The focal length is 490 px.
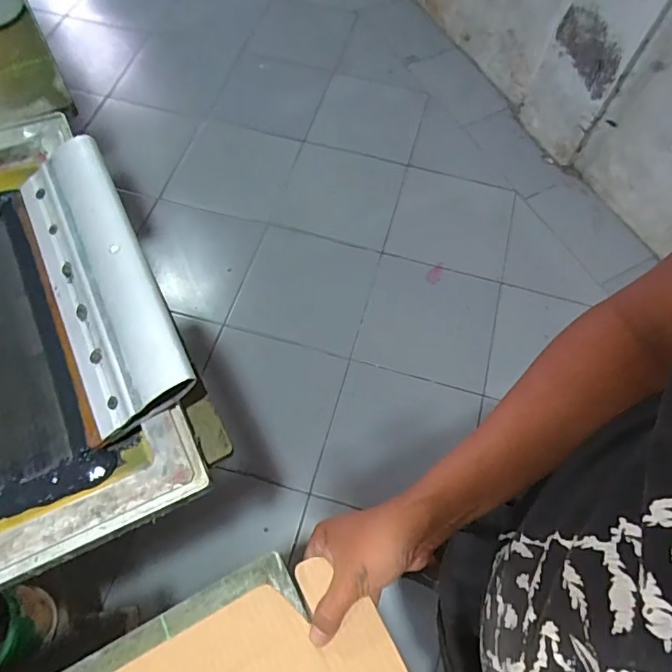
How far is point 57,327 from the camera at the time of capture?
0.455 meters

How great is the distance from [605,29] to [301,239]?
104.7 centimetres

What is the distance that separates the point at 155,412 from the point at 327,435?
1.003 metres

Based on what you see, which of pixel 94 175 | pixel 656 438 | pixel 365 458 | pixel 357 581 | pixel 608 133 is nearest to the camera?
pixel 656 438

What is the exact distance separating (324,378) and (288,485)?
1.039ft

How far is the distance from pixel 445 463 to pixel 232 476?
1021 millimetres

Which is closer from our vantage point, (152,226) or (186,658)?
(186,658)

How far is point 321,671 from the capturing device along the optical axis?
364 mm

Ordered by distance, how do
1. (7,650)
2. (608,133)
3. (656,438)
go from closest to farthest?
(656,438)
(7,650)
(608,133)

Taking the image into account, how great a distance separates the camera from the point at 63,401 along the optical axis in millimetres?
435

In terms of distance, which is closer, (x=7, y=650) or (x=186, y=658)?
(x=186, y=658)

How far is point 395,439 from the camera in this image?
140.1 centimetres

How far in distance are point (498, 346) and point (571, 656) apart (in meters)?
1.346

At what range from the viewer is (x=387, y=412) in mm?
1416

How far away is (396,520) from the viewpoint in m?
0.374

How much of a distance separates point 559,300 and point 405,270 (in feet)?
1.653

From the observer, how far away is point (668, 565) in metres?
0.218

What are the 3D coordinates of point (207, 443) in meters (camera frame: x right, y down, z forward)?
(-0.115, 0.096, 0.441)

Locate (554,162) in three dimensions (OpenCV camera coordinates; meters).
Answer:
(0.804, -0.639, 1.803)

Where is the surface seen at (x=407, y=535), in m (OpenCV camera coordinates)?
(0.054, 0.150, 0.369)

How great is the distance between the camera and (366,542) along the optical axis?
37.4 centimetres

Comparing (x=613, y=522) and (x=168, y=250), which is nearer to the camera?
(x=613, y=522)

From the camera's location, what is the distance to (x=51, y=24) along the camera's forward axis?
203.1cm
